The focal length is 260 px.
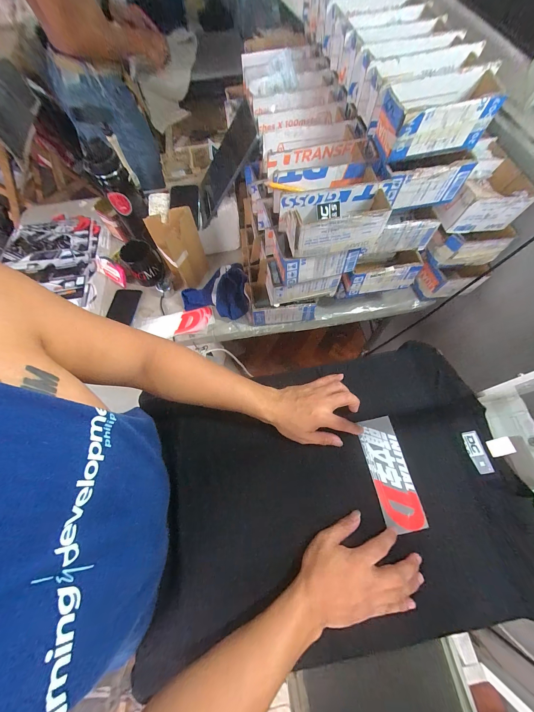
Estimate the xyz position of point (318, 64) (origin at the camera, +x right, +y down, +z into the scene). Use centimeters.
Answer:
(11.6, -65.1, 58.5)

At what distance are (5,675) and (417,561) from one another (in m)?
0.419

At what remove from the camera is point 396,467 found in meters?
0.423

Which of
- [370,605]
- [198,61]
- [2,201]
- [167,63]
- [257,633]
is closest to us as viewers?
[257,633]

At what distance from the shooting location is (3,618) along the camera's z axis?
148 mm

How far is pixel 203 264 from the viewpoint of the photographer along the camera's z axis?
753mm

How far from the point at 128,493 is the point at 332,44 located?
0.848m

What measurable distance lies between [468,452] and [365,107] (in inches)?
24.48

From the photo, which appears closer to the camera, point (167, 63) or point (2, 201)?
point (167, 63)

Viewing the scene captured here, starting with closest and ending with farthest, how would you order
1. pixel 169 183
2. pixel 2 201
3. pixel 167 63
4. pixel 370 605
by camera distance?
pixel 370 605
pixel 169 183
pixel 167 63
pixel 2 201

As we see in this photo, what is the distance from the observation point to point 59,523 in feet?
0.632

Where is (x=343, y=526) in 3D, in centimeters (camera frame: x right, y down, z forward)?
(11.0, 24.4, 37.5)

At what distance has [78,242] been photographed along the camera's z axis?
83.7 cm

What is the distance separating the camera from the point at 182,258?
624 mm

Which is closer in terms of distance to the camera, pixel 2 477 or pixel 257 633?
pixel 2 477

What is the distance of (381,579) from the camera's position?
1.084ft

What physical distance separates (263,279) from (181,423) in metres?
0.378

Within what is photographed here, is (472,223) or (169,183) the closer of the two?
(472,223)

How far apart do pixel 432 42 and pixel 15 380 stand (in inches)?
27.97

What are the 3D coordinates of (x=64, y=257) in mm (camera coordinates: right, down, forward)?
(-639, -310, 825)

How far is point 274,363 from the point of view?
1.479 m

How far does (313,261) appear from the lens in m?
0.480

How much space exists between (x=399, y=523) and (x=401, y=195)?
0.548m
